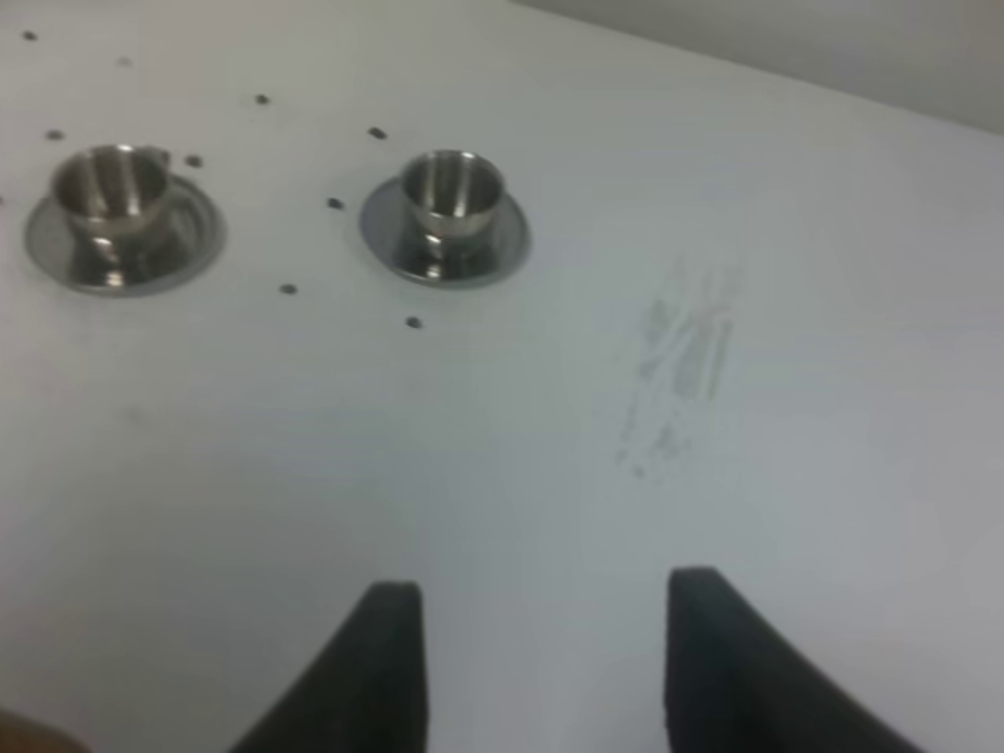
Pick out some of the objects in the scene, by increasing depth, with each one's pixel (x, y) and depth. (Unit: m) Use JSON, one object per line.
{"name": "metal cup", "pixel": [116, 200], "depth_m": 0.494}
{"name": "metal saucer", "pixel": [195, 240], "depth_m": 0.507}
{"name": "metal cup", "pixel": [454, 198], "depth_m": 0.518}
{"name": "metal saucer", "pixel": [385, 226], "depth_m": 0.521}

